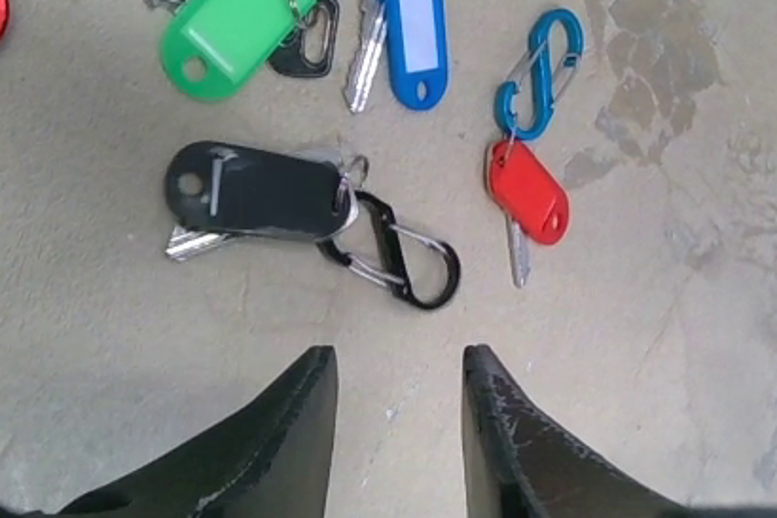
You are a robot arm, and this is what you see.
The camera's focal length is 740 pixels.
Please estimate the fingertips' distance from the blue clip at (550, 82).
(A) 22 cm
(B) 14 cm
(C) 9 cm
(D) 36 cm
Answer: B
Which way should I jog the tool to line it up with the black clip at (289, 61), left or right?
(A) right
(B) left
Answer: B
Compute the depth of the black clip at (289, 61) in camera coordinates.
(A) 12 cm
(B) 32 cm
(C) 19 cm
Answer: C
